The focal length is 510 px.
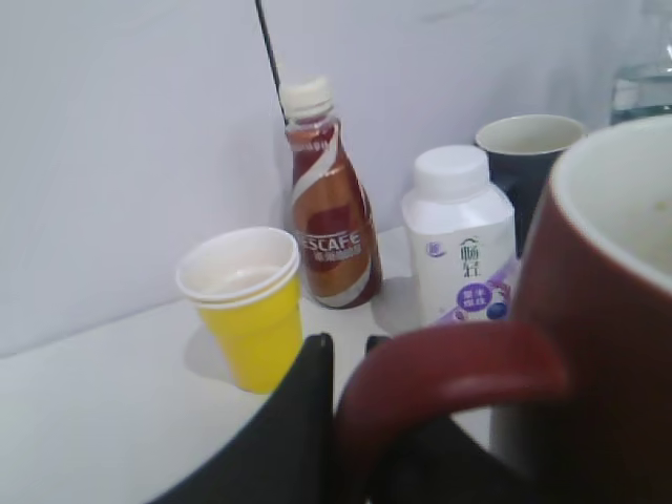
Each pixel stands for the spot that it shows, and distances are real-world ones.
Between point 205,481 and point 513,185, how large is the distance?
0.329 m

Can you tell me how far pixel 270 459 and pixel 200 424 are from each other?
0.258m

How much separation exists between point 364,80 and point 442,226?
180 mm

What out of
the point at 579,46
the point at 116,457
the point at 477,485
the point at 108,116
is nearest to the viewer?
the point at 477,485

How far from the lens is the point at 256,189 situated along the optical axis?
0.407m

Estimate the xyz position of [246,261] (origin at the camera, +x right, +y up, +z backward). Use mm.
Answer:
(-58, -18, -333)

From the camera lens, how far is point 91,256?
0.388m

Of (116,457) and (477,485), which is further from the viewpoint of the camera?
(116,457)

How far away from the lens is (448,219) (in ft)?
0.886

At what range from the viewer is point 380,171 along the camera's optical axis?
44.2 cm

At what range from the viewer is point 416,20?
0.397 meters

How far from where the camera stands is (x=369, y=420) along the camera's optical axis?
7.3 cm

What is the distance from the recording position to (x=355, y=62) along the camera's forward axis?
395 millimetres

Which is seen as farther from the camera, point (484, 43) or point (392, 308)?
point (484, 43)

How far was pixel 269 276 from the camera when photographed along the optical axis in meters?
0.324

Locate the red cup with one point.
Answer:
(588, 347)

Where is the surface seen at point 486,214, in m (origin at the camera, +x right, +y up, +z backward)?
(0.079, 0.010, -0.270)

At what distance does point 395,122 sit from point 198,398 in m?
0.259
